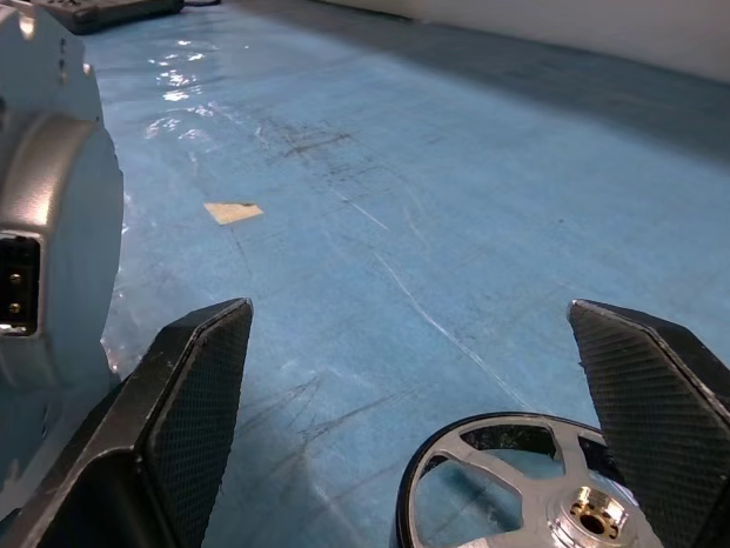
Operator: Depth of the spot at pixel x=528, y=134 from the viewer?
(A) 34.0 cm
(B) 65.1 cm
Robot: (A) 34.0 cm
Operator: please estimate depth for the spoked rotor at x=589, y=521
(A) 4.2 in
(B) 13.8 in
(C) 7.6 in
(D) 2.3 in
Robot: (A) 4.2 in
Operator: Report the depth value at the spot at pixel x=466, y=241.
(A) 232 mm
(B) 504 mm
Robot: (A) 232 mm
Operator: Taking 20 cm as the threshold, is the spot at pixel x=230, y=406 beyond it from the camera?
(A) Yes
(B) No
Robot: (B) No
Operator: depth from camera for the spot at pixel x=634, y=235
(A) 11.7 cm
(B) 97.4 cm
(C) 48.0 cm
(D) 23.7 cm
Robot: (D) 23.7 cm
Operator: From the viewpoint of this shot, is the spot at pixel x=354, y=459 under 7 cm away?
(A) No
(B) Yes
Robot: (A) No
